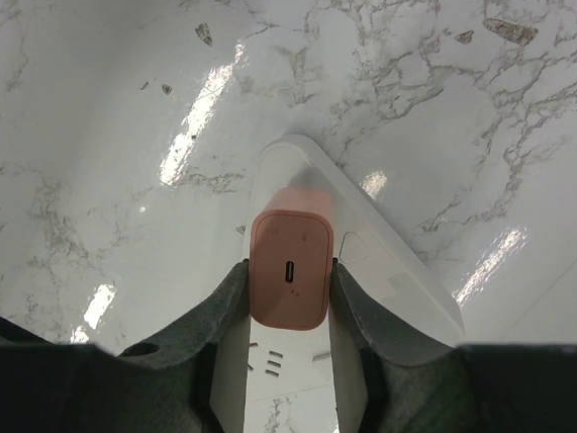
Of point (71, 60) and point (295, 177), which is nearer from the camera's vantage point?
point (295, 177)

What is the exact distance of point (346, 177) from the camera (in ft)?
0.69

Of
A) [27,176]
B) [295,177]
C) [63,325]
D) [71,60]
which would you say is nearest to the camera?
[295,177]

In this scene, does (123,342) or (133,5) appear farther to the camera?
(123,342)

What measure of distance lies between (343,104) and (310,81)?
2.0 centimetres

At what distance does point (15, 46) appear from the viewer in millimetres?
201

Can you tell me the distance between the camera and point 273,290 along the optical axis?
13.1 cm

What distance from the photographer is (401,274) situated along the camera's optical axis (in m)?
0.18

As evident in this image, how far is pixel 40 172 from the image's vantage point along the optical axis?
0.22m

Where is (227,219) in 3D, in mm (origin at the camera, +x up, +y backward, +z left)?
(-1, -225, 34)

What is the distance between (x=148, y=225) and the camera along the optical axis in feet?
0.75

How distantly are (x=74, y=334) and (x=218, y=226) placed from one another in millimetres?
125

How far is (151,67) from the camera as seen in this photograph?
0.20 meters

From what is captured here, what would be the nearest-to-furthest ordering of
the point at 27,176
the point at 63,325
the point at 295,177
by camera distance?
the point at 295,177 < the point at 27,176 < the point at 63,325

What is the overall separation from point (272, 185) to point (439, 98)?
0.10m

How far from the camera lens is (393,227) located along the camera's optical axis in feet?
0.72

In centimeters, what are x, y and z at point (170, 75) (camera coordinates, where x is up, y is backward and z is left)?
(7.2, -20.2, 6.0)

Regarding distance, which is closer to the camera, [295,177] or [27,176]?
[295,177]

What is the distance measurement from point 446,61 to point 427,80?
0.48 inches

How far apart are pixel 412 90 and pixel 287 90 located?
0.208 ft

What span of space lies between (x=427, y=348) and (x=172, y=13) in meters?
0.19

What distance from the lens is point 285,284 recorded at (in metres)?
0.13

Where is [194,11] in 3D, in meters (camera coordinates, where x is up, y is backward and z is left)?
(0.100, -0.192, 0.046)
